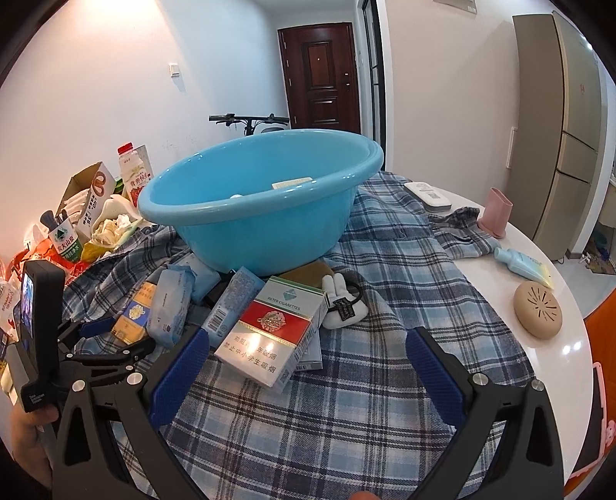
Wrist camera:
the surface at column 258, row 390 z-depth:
172mm.
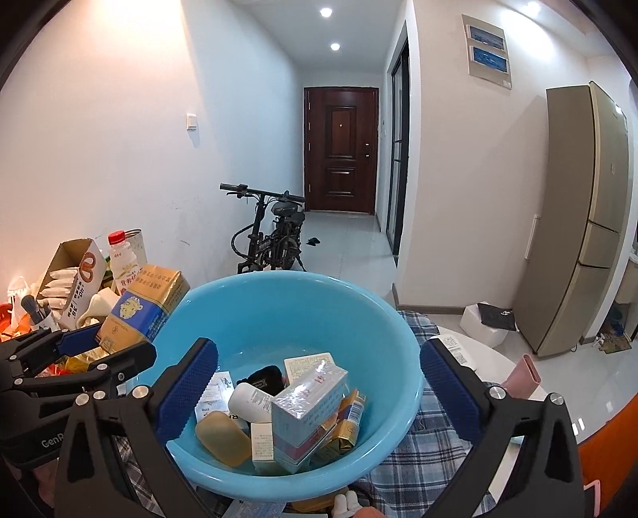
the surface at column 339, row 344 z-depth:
323mm.
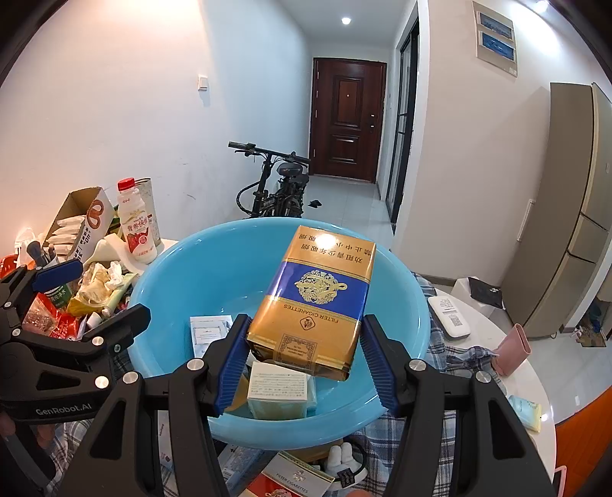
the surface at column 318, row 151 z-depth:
3683mm.
